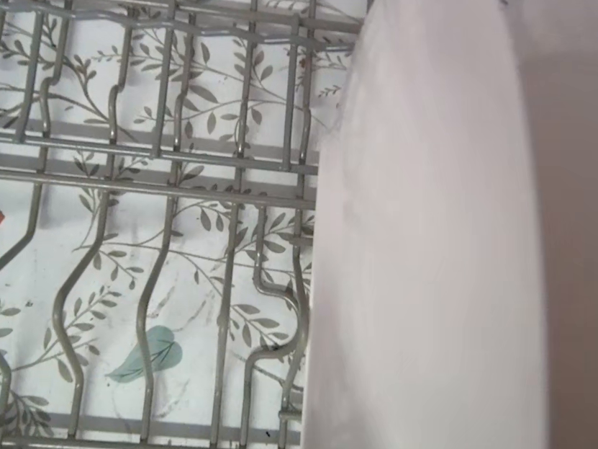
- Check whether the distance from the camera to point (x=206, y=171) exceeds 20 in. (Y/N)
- N
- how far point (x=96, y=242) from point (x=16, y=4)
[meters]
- 0.105 m or so.
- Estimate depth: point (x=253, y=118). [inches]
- It's about 9.0 in away.
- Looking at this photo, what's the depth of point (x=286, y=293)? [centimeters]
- Roughly 21.6 cm from the viewpoint.
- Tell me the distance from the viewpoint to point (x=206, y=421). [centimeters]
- Somewhere near 20.5 cm.
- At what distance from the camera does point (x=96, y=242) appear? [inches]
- About 8.2 in from the camera.
